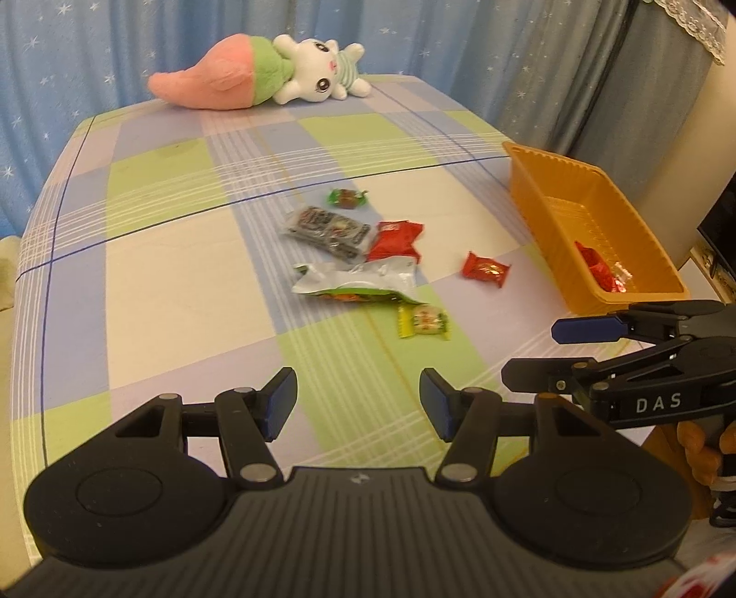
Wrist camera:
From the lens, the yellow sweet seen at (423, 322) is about twenty-eight centimetres away.
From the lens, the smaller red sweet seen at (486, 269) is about thirty-two centimetres away.
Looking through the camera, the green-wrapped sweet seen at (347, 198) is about thirty-six centimetres away.
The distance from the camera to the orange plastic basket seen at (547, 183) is forty-five centimetres.
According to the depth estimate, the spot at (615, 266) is thirty-seven centimetres from the camera.
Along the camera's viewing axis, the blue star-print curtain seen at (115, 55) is forty-four centimetres out.
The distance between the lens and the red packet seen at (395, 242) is thirty-two centimetres.
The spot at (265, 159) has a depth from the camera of forty-one centimetres.
